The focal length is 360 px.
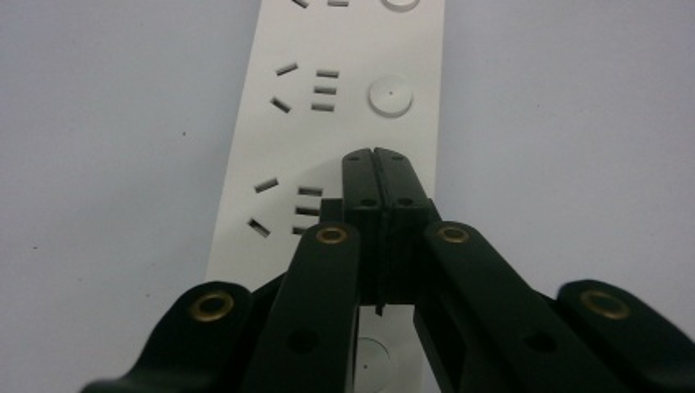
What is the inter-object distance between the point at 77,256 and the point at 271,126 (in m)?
0.098

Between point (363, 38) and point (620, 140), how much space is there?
0.380ft

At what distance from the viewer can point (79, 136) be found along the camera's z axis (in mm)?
154

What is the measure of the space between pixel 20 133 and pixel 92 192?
0.047m

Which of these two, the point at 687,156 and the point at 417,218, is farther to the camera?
the point at 687,156

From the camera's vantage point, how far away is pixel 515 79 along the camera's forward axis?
0.157 metres

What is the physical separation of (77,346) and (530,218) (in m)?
0.181

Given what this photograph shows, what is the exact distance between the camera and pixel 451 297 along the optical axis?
0.210 ft

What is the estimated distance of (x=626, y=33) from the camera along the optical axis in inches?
6.31

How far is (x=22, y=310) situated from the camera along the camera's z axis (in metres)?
0.137

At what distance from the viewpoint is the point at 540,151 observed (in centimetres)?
14.8

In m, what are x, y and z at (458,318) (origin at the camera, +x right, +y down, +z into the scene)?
(0.019, 0.021, 0.062)

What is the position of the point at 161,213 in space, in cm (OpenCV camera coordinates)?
(-7.6, 0.7, 14.4)

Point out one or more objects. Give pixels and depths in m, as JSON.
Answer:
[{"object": "strip", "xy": [345, 90], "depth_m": 0.120}]

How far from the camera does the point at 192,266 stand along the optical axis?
0.138 metres

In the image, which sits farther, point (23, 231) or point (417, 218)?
point (23, 231)

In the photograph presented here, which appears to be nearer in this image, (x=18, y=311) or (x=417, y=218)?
(x=417, y=218)

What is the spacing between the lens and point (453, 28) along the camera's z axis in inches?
6.49
